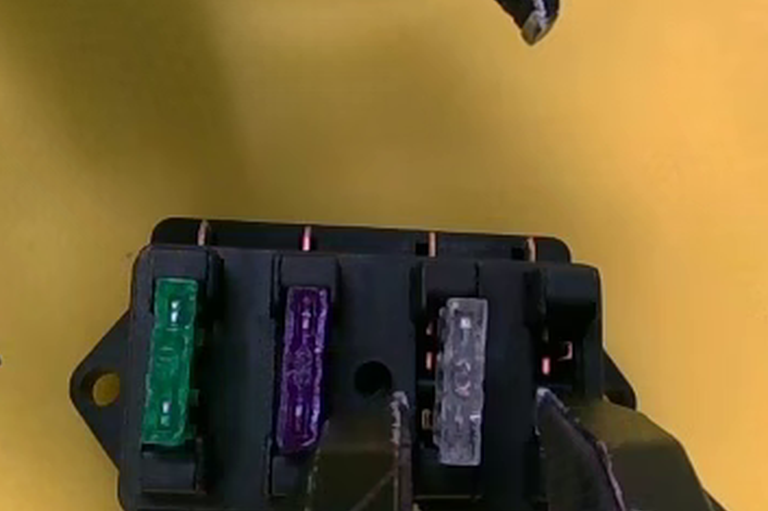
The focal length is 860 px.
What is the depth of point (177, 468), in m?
0.109
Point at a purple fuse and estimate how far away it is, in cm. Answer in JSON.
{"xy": [301, 381], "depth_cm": 11.3}
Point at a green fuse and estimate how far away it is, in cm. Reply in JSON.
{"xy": [172, 390], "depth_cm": 10.9}
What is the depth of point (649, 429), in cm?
8.3
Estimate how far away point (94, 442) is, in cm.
12.4
